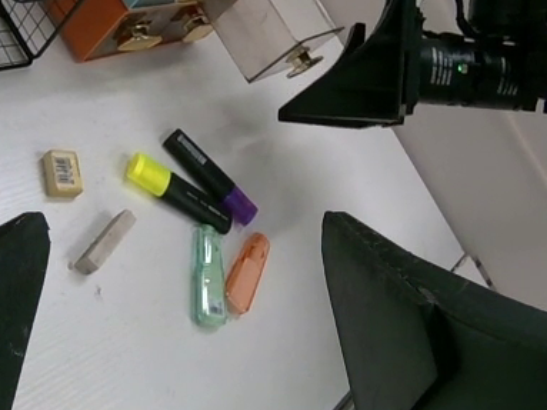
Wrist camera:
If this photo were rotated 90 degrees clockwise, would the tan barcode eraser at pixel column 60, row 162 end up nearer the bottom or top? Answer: top
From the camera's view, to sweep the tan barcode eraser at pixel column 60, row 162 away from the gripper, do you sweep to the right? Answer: no
